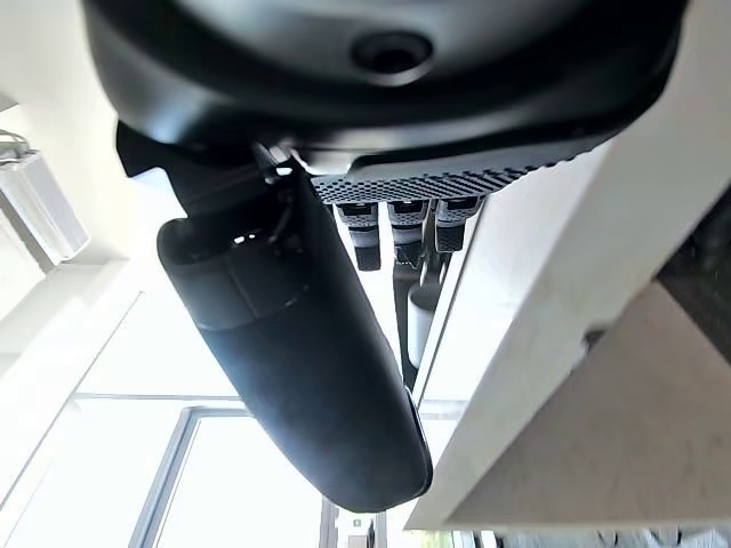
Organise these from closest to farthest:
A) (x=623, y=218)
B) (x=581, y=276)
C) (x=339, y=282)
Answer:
(x=339, y=282)
(x=623, y=218)
(x=581, y=276)

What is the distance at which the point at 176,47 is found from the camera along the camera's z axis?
45 mm

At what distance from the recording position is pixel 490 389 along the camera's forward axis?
0.244 meters

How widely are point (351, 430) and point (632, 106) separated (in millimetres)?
83

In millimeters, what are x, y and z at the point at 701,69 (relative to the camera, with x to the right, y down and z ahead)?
(110, -71, 111)

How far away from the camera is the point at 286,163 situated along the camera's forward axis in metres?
0.064

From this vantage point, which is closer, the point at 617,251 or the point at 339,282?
the point at 339,282

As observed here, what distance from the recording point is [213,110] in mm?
52

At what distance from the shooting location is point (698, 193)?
0.141 m

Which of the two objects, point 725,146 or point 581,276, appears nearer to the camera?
point 725,146

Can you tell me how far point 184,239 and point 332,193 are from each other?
0.040m

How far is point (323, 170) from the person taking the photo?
66 millimetres

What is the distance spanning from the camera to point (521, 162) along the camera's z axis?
0.065 meters

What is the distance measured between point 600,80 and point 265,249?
6.0 cm

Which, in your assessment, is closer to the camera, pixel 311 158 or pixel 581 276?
pixel 311 158

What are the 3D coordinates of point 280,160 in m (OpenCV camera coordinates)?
(-0.015, -0.023, 0.063)

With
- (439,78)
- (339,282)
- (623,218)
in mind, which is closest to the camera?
(439,78)

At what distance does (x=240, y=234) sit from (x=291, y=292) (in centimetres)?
1.4

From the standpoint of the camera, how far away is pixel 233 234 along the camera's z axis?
63 mm

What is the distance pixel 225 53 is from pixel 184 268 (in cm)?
3.7

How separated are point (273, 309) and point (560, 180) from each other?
14.8cm

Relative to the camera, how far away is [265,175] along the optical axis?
0.060 meters

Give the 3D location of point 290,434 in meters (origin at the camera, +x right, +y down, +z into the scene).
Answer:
(-0.018, 0.035, 0.082)
